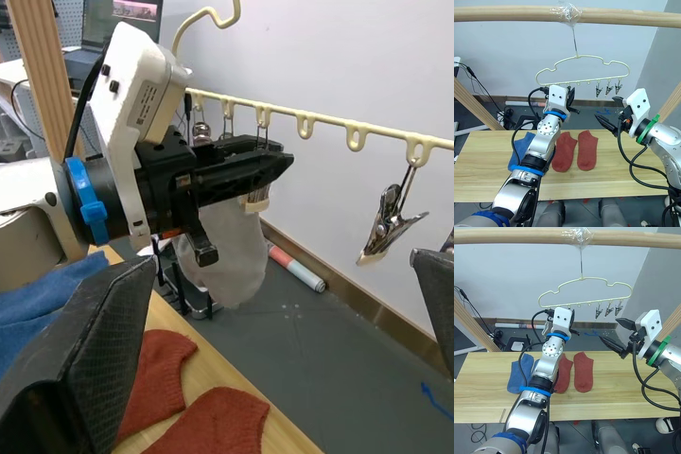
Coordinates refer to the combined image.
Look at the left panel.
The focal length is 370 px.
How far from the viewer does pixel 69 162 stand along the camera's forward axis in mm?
212

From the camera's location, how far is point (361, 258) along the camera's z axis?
212mm

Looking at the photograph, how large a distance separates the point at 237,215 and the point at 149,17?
1285 millimetres

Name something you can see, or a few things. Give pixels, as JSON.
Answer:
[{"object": "light grey sock", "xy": [227, 250]}]

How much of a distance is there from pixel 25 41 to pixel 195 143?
1.100 ft

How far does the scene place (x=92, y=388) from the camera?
67mm

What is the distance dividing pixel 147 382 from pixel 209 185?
216 mm

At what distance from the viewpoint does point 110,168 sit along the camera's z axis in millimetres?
191

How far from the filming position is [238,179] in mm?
233

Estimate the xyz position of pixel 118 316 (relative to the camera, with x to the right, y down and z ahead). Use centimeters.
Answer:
(-2.3, 1.9, 7.9)

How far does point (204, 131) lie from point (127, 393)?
203 millimetres

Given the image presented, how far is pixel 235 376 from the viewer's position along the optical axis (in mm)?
355

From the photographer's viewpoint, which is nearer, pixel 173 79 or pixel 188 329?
pixel 173 79

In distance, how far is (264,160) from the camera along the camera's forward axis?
240mm

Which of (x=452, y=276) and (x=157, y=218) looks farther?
(x=157, y=218)

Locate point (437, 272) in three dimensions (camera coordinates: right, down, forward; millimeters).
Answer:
(54, 12, 90)

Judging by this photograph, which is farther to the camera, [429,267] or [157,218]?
[157,218]

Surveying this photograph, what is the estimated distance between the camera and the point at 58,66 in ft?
1.606
